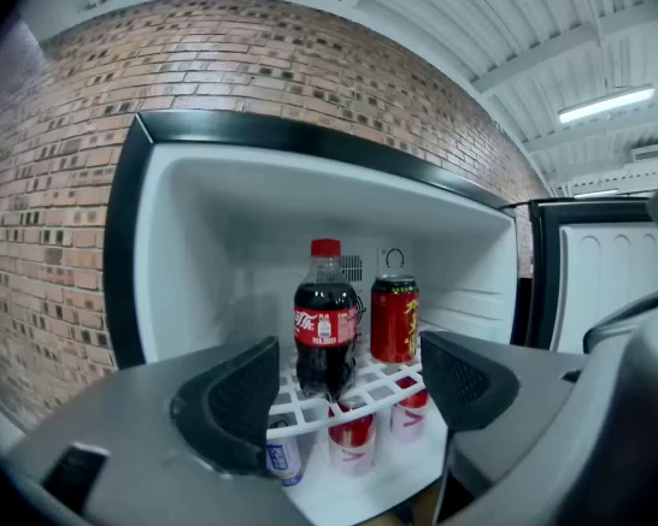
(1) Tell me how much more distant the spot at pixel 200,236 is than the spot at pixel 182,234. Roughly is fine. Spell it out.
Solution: twenty-nine millimetres
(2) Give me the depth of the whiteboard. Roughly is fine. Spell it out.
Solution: whiteboard not visible
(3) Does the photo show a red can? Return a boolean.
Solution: true
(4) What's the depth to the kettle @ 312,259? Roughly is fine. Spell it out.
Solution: no kettle in view
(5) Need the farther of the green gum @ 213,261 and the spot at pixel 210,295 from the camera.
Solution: green gum not found
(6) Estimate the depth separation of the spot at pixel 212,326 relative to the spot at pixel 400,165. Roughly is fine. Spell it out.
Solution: forty-eight millimetres
